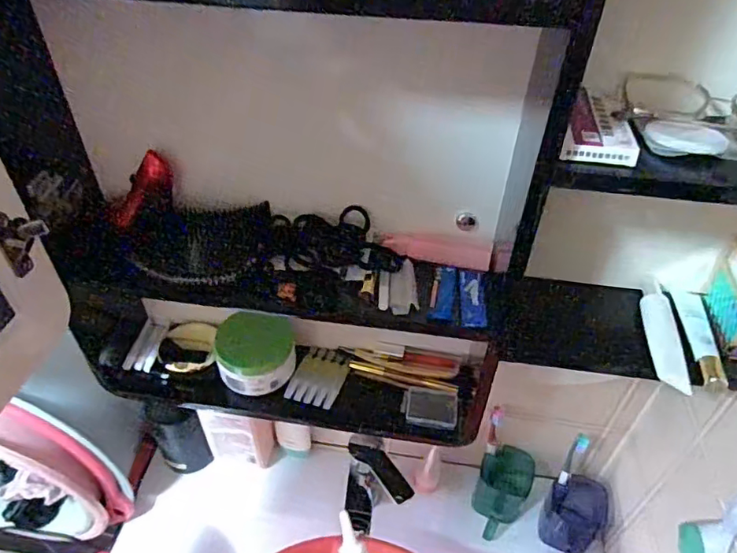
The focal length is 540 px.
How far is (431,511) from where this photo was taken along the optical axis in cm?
88.8

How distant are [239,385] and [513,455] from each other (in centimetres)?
43.4

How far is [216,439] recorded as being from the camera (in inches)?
33.47

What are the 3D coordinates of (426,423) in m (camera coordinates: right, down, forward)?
(0.068, 0.172, 0.628)

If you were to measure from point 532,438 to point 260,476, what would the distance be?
17.28 inches

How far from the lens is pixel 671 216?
0.539 meters

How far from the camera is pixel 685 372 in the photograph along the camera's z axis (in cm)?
47.4

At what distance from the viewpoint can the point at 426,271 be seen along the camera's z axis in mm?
538

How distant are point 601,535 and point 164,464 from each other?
2.218 feet

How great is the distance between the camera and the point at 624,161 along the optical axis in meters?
0.371

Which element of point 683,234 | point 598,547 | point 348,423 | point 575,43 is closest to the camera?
point 575,43

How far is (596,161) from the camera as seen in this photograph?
375 mm

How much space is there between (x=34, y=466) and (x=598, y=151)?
2.829 ft

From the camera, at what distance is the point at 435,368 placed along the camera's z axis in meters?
0.672

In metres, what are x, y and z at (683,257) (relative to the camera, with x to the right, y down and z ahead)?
(0.316, -0.019, 0.539)

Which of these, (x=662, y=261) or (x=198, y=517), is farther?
(x=198, y=517)

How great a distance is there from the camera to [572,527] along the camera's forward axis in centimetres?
78.4

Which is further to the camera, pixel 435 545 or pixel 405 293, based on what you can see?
pixel 435 545

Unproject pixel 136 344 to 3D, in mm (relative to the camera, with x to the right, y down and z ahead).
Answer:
(-299, 88, 693)

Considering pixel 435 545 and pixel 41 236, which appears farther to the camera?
pixel 435 545

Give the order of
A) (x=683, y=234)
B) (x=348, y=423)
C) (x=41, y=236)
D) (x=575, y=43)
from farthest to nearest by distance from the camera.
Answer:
(x=348, y=423) > (x=683, y=234) > (x=41, y=236) > (x=575, y=43)

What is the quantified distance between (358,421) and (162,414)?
35.2 cm

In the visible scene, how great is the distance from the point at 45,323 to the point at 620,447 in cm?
74.5
